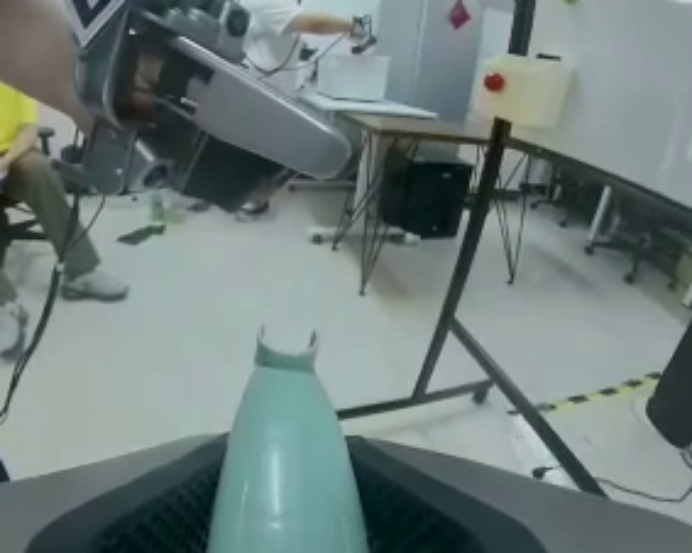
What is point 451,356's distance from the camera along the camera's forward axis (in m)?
1.544

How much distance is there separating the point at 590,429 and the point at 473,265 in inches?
48.42

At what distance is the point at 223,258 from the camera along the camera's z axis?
198.5 centimetres

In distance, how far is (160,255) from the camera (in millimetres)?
1898

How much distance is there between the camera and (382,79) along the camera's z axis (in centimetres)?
213.7

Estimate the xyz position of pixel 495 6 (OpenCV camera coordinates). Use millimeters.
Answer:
(1376, -2295, 2710)

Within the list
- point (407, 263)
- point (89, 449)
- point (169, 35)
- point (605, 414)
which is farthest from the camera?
point (407, 263)

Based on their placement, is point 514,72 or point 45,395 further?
point 45,395

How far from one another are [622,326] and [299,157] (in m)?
2.378

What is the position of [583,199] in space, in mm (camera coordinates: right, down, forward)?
(2530, -764, 3642)

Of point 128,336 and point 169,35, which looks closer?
point 169,35

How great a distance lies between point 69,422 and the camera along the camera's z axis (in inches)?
37.60

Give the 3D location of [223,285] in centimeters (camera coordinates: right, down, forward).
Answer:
(-59.9, 4.8, 176.4)

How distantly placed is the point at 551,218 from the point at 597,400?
2461mm

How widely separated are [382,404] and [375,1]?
3059 millimetres

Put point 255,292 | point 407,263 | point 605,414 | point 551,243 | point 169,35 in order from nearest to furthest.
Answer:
point 169,35
point 605,414
point 255,292
point 407,263
point 551,243

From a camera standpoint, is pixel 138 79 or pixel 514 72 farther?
pixel 514 72

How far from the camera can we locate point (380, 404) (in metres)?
1.126

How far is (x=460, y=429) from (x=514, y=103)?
1.038m

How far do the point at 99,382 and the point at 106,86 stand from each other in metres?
1.309

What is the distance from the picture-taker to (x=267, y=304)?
1.677 m

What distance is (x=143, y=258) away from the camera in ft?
6.094

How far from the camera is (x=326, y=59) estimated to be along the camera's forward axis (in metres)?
2.155
